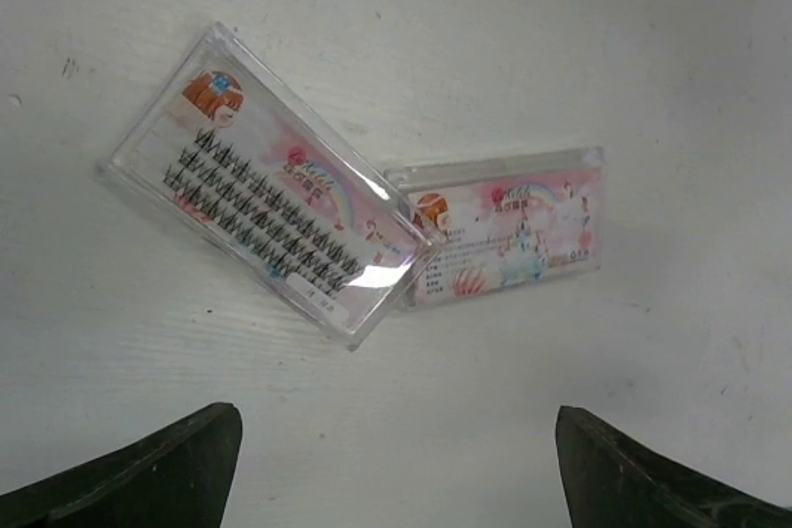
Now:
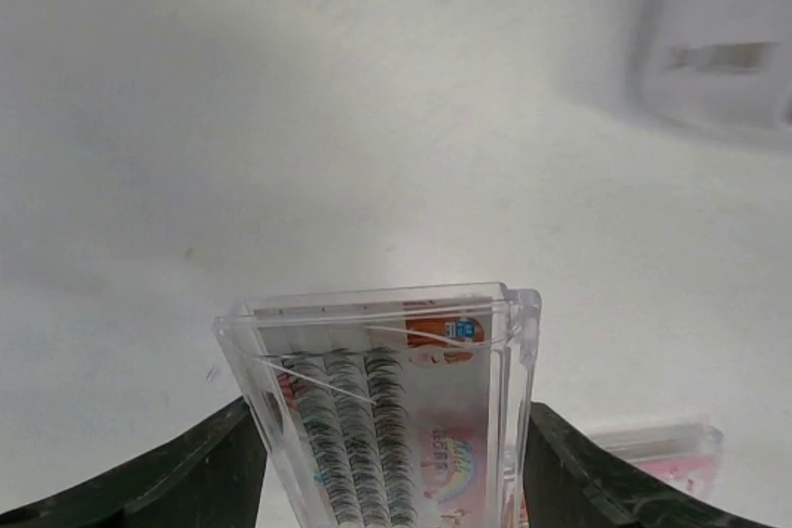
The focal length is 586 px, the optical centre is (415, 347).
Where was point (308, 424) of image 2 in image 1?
moved
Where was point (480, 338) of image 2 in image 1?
moved
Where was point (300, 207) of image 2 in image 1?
out of view
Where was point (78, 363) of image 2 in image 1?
out of view
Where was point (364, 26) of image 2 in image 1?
out of view
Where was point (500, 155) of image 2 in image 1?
out of view
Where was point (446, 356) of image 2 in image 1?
moved
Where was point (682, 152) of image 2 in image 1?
out of view
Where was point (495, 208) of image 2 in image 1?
out of view
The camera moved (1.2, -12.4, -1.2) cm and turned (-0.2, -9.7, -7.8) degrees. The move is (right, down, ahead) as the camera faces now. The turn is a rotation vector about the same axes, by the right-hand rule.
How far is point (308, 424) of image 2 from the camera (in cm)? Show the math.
Match in image 1: it moved, so can't triangulate
Depth by eye ≈ 14.6 cm
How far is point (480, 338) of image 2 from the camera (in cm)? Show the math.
Match in image 1: it moved, so can't triangulate
Depth by eye ≈ 12.5 cm
